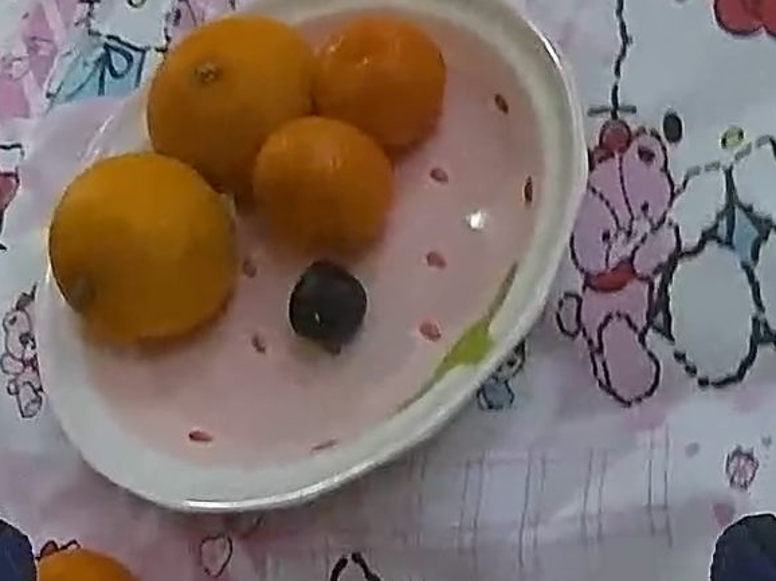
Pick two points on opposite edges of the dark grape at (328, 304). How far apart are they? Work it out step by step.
Real size ≈ 2.4 cm
Edges: (310, 342), (346, 269)
Size in the image = sqrt((346 - 310)^2 + (342 - 269)^2) = 81 px
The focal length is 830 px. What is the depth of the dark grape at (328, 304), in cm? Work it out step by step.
Distance = focal length * real size / size in the image = 830 * 2.4 / 81 = 24.6 cm
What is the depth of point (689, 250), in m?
0.20
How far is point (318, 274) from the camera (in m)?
0.24
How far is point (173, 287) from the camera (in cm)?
24.8
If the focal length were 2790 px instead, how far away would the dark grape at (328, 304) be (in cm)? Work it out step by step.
Distance = focal length * real size / size in the image = 2790 * 2.4 / 81 = 82.7 cm
